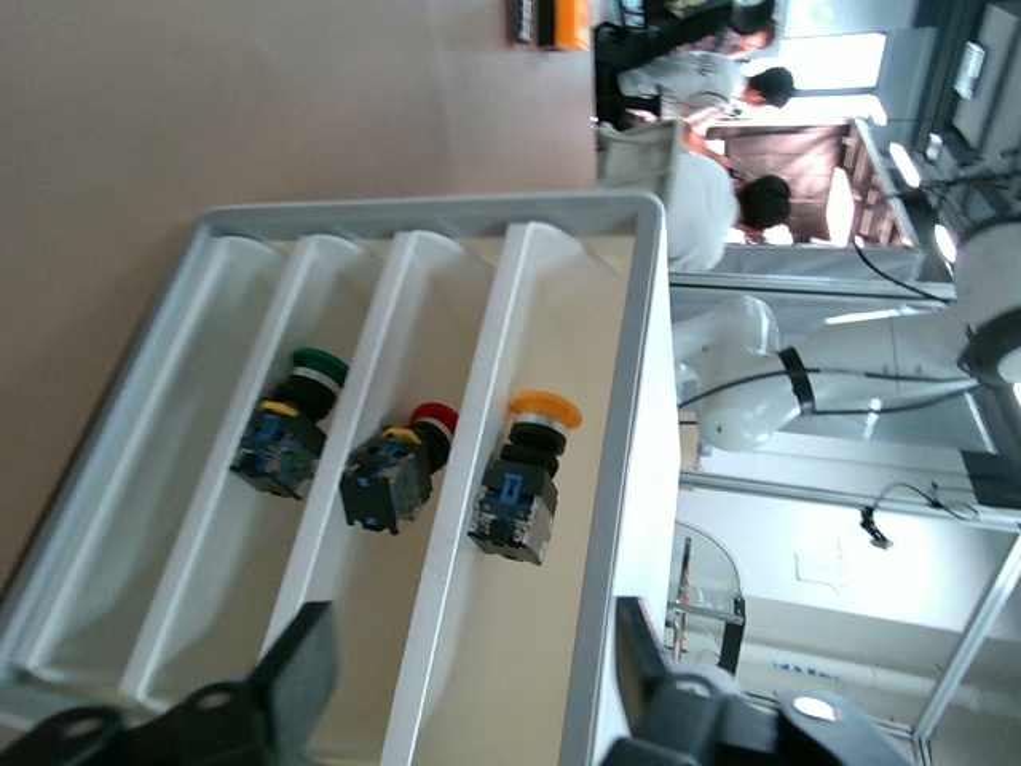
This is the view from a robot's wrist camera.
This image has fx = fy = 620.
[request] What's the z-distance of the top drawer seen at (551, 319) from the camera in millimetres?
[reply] approx. 350mm
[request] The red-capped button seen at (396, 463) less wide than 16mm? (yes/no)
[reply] no
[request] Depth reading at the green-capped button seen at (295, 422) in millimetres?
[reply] approx. 319mm
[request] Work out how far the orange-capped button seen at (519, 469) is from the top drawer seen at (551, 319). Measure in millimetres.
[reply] approx. 100mm
